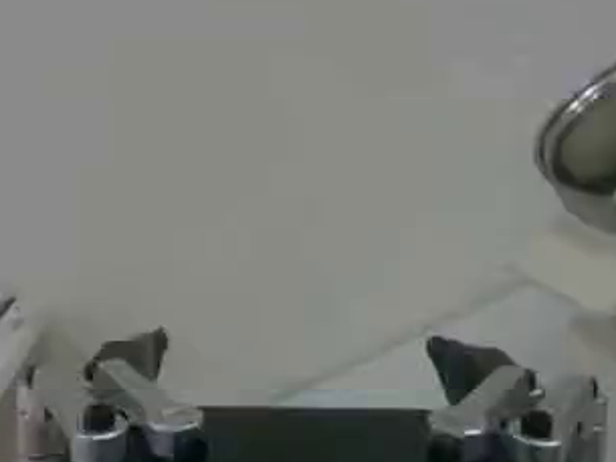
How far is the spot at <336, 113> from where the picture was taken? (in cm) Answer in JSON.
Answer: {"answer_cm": 64.2}
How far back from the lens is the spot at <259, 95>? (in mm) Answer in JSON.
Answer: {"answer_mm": 635}
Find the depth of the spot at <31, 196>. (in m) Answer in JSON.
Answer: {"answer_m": 0.657}
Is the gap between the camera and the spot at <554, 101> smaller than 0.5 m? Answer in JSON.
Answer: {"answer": false}
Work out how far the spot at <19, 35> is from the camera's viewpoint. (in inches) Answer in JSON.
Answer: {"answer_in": 24.2}
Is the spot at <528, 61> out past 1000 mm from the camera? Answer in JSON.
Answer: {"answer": false}
